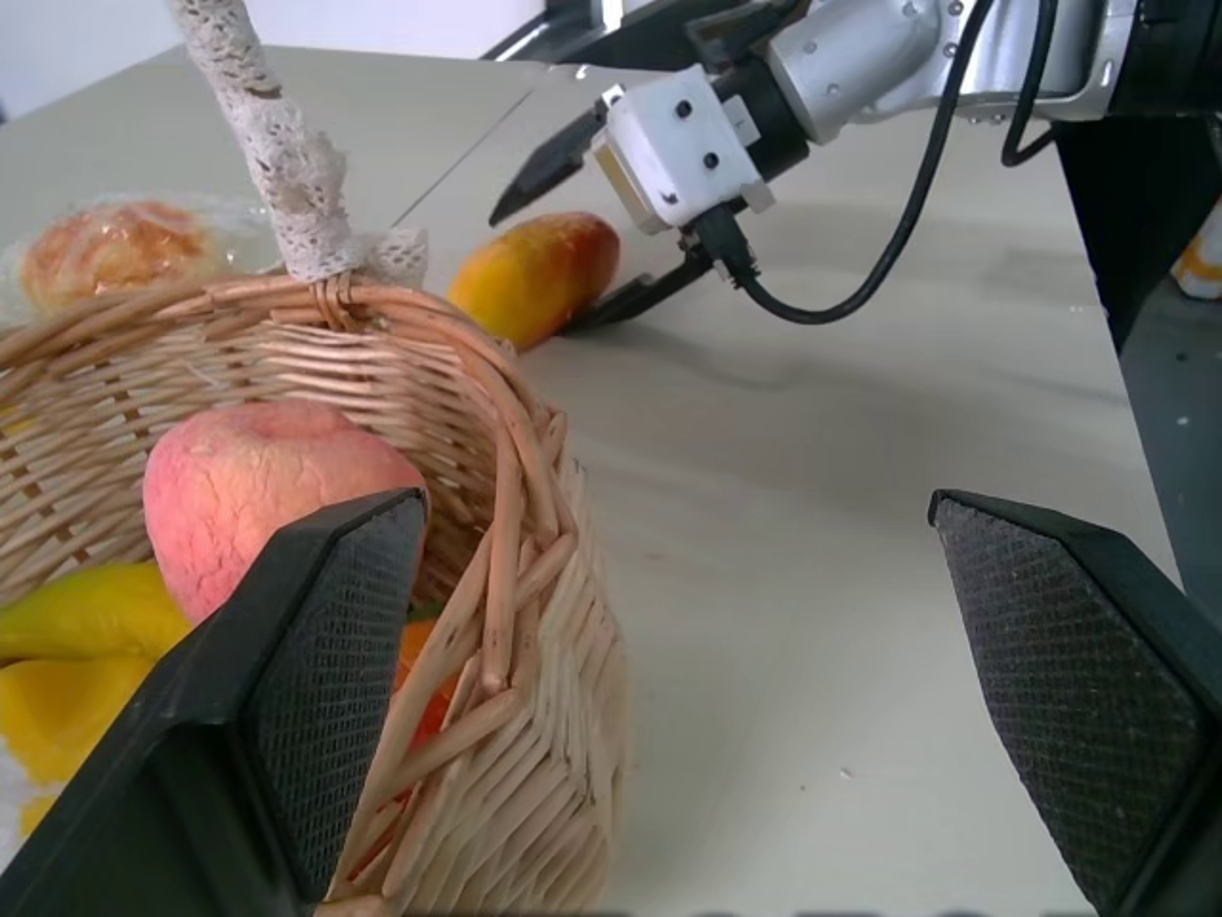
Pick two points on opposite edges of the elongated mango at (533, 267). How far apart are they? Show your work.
Real size ~ 4.8 cm
Endpoints: (506, 232), (572, 316)
Size in the image = sqrt((572 - 506)**2 + (316 - 232)**2) = 107 px
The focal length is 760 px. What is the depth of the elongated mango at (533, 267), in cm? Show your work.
Distance = focal length * real size / size in the image = 760 * 4.8 / 107 = 34.1 cm
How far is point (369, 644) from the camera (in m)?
0.083
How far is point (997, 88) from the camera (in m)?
0.267
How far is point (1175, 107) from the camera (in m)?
0.265
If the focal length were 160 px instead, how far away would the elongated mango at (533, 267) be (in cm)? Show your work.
Distance = focal length * real size / size in the image = 160 * 4.8 / 107 = 7.2 cm
